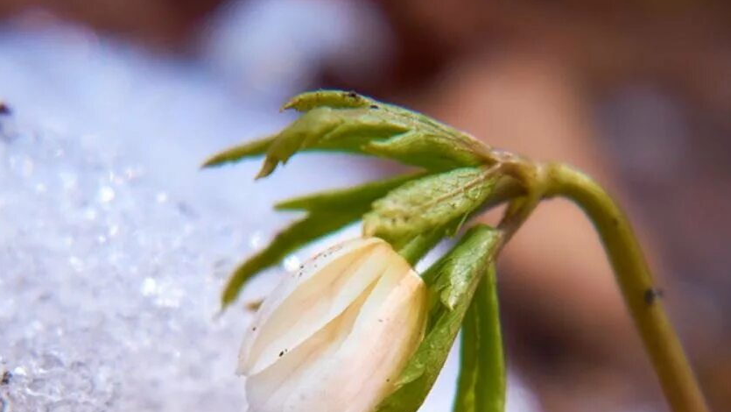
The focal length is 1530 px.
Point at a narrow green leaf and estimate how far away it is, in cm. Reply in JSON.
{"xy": [361, 134], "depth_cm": 9.5}
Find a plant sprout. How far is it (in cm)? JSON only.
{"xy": [412, 358], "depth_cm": 8.8}
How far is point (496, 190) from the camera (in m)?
0.09
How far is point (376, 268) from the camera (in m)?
0.09
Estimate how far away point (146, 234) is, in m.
0.11
